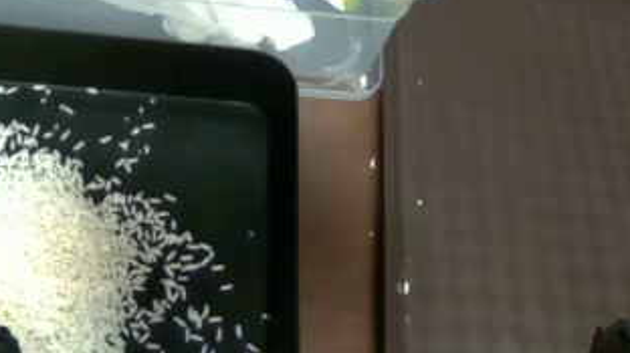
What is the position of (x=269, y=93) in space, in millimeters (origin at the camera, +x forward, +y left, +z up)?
(366, 26, 47)

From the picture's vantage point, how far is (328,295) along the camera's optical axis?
34.6 centimetres

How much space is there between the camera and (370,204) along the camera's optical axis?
372 mm

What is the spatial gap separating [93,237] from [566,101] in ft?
0.994

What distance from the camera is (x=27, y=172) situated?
33.6cm

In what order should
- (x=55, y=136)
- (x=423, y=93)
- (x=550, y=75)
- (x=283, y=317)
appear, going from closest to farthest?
(x=283, y=317), (x=55, y=136), (x=423, y=93), (x=550, y=75)

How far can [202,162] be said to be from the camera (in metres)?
0.358

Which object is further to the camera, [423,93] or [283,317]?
[423,93]

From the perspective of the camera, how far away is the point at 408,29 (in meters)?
0.427

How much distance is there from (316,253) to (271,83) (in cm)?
9.5

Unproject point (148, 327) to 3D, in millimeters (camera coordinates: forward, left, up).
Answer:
(318, 80, -72)

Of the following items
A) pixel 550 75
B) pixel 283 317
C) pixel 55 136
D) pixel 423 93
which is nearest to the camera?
pixel 283 317

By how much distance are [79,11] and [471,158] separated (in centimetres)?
23.6

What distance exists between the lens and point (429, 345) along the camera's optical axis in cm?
34.3

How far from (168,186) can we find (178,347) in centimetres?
8.3

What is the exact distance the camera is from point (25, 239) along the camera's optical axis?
12.68 inches

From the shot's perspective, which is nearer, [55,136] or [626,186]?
[55,136]

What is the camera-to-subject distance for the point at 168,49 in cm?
34.2

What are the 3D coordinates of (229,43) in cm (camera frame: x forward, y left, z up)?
(36.0, 4.8, 7.4)

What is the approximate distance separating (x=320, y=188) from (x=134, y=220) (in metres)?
0.102

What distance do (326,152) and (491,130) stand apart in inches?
4.24

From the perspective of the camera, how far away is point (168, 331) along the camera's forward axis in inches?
12.58

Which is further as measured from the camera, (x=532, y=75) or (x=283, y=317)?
(x=532, y=75)
